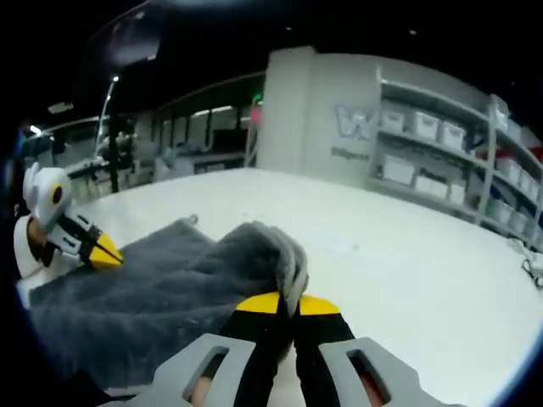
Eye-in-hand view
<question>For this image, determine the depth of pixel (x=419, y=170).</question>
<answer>1870 mm.</answer>
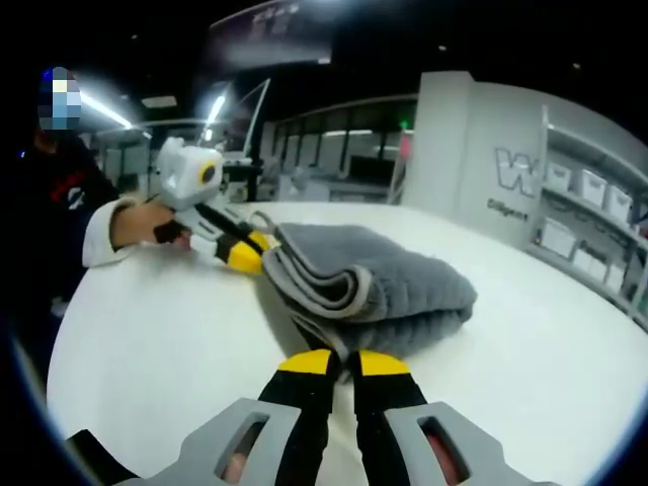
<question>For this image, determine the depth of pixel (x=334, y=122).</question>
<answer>4170 mm.</answer>
